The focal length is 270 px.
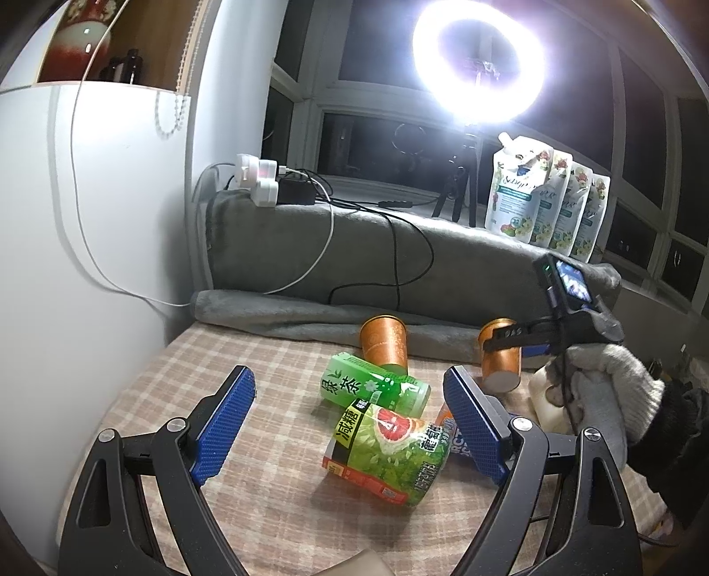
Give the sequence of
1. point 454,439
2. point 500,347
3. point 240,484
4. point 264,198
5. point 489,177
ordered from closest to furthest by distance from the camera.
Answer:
point 240,484, point 454,439, point 500,347, point 264,198, point 489,177

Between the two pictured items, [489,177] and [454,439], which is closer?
[454,439]

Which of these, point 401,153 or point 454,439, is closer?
point 454,439

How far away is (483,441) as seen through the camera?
73 mm

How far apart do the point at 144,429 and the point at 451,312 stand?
490 mm

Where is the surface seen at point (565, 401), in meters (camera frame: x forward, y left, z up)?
(0.186, -0.208, -0.103)

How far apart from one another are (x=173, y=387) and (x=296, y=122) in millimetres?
1073

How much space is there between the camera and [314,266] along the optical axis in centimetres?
44.2

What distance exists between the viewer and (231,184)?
0.545 meters

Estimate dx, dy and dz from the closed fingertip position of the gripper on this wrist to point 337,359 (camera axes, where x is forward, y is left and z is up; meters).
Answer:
(0.184, 0.014, -0.042)

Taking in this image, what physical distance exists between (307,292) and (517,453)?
426mm

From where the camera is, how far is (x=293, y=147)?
3.316ft

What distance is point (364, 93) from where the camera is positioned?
0.933 m

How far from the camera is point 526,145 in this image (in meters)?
0.414

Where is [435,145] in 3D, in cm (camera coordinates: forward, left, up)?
(103.8, -38.1, 66.3)

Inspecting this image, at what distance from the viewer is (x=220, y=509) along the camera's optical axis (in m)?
0.174

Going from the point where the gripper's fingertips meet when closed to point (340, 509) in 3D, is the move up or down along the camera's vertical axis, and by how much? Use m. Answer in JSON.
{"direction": "down", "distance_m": 0.170}

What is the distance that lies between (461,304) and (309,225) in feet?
0.933

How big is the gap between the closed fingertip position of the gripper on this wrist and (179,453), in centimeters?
8.9

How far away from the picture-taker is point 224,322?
420mm

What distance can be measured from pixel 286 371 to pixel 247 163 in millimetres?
318

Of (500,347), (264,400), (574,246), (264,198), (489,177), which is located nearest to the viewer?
(500,347)

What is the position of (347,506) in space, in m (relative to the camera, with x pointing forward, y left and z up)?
(0.204, 0.002, -0.204)

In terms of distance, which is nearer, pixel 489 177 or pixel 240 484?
pixel 240 484

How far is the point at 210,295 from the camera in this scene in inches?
16.71

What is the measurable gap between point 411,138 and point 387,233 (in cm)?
89.5

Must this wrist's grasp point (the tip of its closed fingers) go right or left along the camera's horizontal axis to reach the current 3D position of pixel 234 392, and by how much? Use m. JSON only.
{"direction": "left", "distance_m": 0.044}
